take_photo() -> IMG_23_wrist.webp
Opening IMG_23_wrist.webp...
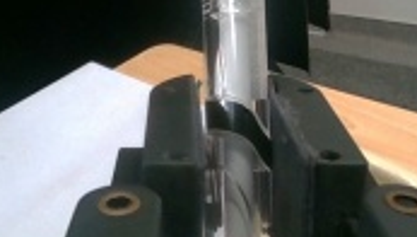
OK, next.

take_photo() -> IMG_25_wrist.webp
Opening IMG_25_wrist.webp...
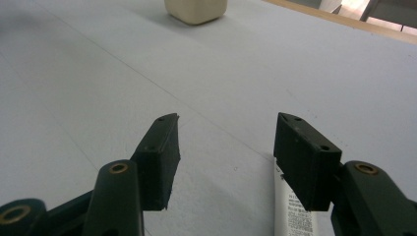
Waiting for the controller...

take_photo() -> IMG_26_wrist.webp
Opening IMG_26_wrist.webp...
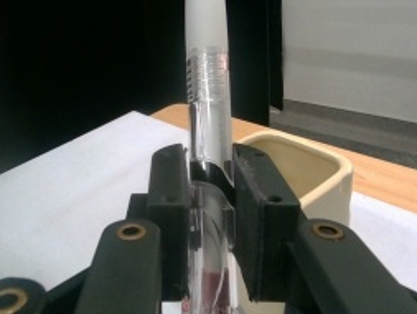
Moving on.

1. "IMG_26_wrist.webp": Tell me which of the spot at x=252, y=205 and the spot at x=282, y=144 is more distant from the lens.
spot at x=282, y=144
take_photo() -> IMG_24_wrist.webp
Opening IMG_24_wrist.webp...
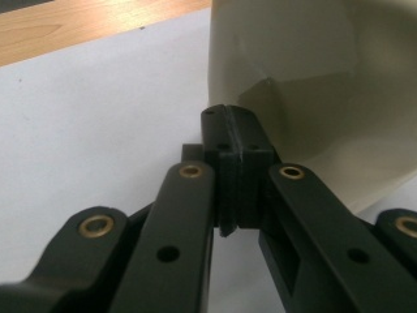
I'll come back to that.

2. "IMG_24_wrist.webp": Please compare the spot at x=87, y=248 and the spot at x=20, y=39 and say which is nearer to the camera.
spot at x=87, y=248
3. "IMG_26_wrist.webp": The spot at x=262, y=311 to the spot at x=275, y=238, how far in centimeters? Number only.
18.4
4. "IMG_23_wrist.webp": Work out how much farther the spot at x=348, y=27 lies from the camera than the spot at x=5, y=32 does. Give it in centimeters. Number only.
74.6
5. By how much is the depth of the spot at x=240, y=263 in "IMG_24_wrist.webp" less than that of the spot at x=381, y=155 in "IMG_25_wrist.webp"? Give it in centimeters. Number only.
4.4
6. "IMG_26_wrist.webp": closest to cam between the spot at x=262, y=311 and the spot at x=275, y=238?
spot at x=275, y=238
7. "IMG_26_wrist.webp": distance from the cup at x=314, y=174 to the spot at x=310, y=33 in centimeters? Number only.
158.4
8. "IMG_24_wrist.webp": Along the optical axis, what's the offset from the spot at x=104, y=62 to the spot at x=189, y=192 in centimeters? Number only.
-11.3
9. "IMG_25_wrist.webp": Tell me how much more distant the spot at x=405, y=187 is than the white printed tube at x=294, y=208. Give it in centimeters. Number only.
3.4
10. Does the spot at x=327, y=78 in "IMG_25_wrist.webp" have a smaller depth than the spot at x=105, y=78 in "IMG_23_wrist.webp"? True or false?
true
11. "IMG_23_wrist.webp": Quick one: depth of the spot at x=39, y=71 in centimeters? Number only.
118.8
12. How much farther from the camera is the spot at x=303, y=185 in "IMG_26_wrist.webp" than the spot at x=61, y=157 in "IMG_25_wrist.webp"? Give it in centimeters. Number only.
10.0
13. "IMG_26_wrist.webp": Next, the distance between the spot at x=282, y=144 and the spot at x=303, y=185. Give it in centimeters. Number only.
3.3
